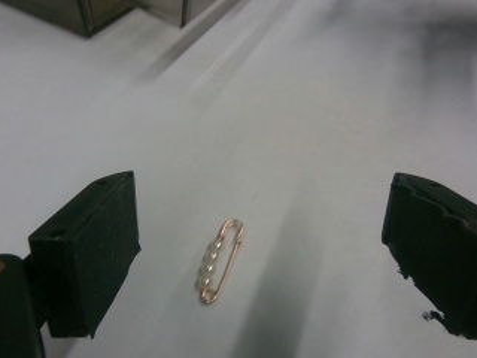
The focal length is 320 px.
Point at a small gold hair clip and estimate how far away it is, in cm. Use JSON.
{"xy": [210, 294], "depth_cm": 12.9}
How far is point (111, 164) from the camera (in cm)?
16.1
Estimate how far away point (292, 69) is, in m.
0.226
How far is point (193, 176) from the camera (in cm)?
16.2
